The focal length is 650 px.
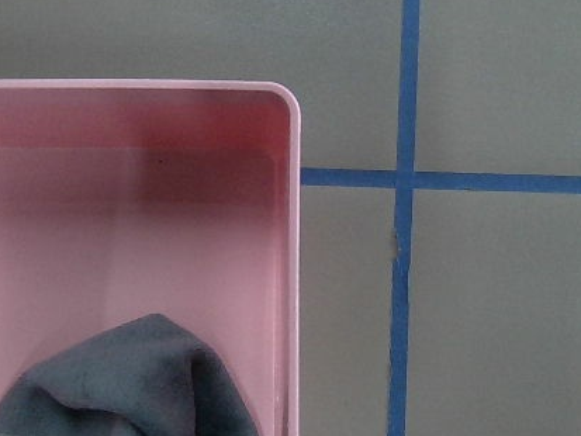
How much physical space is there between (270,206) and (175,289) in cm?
7.4

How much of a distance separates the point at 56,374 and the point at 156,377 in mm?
57

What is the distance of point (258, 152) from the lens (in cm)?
38.1

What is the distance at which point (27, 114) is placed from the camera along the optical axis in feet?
1.055

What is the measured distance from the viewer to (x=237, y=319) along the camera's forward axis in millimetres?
378

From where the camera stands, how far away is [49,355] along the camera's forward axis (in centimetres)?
37.4

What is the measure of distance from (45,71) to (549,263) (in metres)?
0.318

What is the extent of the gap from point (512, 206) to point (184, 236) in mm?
193

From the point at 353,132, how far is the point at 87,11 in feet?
0.574

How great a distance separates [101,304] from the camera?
1.235 feet

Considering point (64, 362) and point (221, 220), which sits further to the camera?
point (221, 220)

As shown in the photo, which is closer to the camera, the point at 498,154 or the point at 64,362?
the point at 64,362

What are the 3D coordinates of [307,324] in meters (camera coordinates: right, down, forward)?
(0.010, 0.062, 0.381)

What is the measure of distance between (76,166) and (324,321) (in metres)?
0.172

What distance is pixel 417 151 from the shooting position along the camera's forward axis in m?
0.388

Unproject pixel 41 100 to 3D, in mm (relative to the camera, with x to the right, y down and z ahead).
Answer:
(-116, -55, 300)

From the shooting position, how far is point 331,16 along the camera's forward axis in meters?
0.392

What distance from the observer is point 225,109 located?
1.020 ft

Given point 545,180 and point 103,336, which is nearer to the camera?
point 103,336

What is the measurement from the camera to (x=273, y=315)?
37.8 cm

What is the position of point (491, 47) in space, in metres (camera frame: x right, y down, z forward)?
(0.119, -0.101, 0.393)
